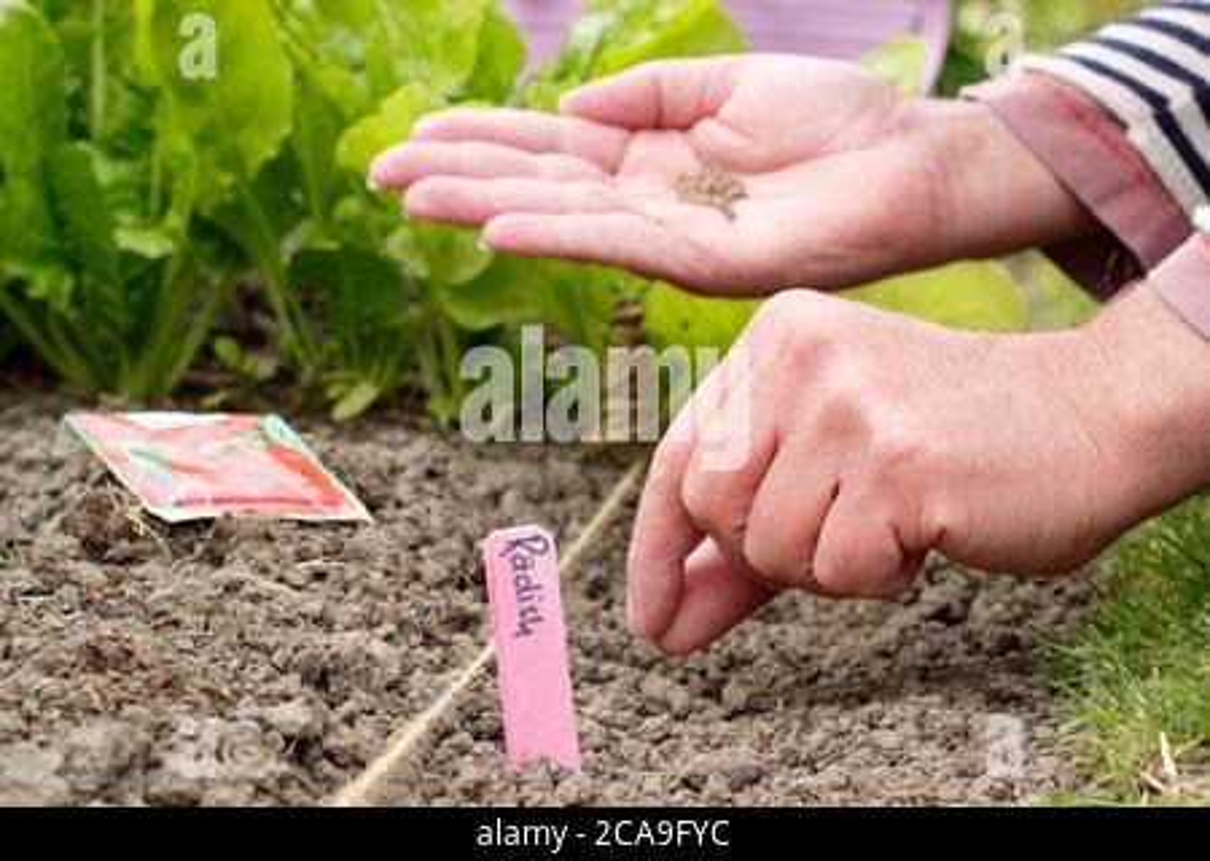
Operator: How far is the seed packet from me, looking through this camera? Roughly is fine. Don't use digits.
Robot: One hundred one centimetres.
